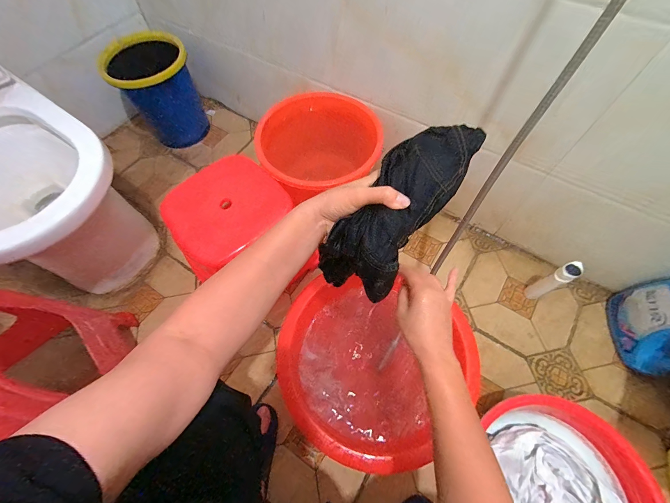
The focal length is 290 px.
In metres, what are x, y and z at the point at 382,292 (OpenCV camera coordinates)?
(0.066, 0.057, 0.406)

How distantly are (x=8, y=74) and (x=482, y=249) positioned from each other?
1231 millimetres

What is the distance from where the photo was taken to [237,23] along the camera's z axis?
959 mm

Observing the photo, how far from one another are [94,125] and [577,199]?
167.8 cm

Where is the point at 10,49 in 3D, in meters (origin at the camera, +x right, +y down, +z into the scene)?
(-0.879, -0.548, 0.791)

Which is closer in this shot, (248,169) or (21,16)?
(248,169)

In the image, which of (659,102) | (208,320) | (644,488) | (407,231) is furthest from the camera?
(644,488)

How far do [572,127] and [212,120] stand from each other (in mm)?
1129

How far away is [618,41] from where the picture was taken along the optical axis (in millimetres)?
456

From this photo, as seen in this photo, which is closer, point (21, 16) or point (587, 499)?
point (587, 499)

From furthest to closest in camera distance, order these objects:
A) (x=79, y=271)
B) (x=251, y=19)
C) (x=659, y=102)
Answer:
(x=251, y=19), (x=79, y=271), (x=659, y=102)

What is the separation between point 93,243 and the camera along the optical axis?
0.728 metres

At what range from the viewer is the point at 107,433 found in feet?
0.715

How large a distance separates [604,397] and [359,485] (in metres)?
0.636

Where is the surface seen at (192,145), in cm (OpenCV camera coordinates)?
(-52.8, -39.2, 108.3)

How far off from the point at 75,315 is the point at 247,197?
42.7 cm

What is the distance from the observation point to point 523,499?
55.8 cm

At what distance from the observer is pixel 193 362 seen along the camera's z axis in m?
0.294

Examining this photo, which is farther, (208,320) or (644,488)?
(644,488)

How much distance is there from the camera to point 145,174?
104.3 cm

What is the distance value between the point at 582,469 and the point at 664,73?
0.706 m

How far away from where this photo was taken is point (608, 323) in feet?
2.503

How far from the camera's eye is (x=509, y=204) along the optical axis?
2.572 ft
